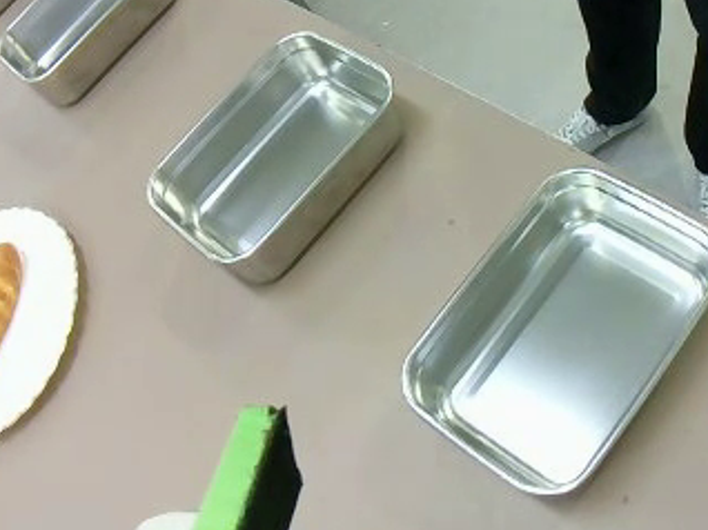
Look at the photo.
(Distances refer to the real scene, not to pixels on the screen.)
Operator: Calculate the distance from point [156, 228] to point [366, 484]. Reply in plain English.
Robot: Around 0.285 metres.
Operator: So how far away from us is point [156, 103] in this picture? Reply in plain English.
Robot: Point [156, 103] sits about 0.725 metres away.
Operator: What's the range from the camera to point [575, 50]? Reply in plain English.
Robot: That's 1.718 metres.
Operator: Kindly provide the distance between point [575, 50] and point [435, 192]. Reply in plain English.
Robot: approx 1.296 metres
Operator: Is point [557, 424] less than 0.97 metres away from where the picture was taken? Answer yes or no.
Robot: Yes.
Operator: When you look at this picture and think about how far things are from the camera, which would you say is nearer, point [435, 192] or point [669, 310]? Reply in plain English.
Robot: Point [669, 310], I think.
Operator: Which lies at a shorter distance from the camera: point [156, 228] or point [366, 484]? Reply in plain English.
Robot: It's point [366, 484].
